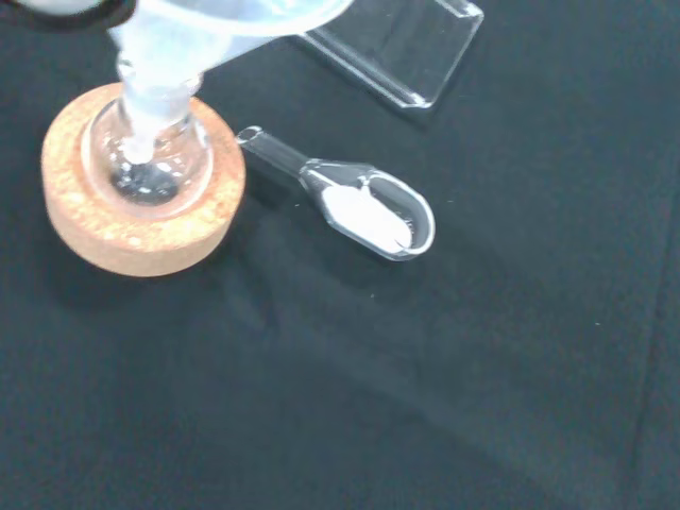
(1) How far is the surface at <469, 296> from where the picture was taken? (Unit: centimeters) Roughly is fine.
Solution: The depth is 33 cm.
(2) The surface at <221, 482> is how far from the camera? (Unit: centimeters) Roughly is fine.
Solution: The depth is 26 cm.
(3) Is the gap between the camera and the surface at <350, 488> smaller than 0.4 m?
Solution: Yes
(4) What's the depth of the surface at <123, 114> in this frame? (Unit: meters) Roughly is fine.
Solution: It's 0.24 m away.
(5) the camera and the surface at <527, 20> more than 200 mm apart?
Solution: Yes
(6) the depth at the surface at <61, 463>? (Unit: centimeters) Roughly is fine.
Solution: That's 24 cm.
